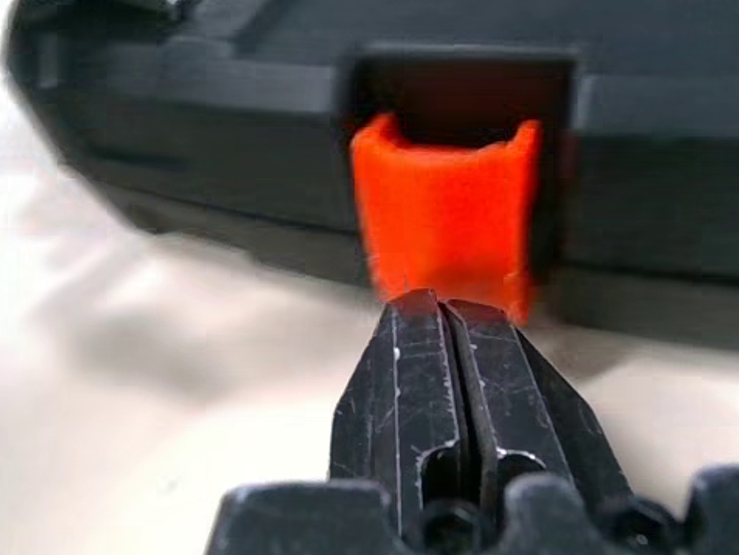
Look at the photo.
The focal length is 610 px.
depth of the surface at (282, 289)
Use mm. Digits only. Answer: 152
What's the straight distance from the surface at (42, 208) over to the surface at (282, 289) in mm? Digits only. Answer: 92
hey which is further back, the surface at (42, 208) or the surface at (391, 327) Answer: surface at (42, 208)
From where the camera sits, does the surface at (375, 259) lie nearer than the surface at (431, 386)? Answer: Nope.
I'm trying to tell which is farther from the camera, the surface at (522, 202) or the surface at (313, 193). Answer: surface at (313, 193)
